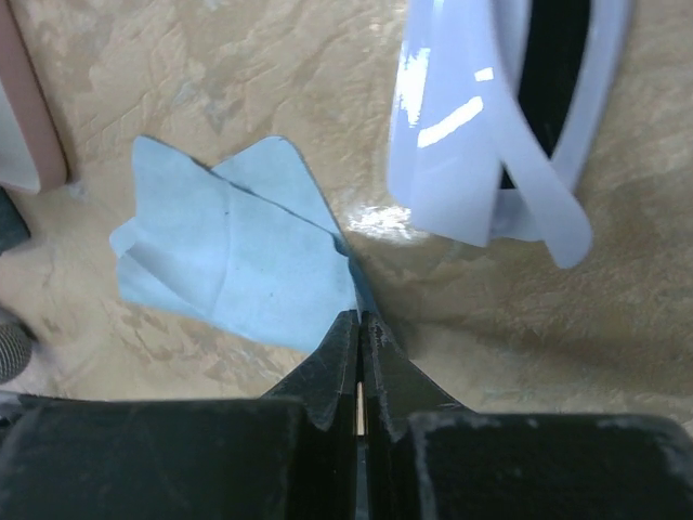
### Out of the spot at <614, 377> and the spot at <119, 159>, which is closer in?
the spot at <614, 377>

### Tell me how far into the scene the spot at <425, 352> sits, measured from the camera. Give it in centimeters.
16 centimetres

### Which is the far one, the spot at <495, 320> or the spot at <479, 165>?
the spot at <495, 320>

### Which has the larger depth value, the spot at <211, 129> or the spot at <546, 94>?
the spot at <211, 129>

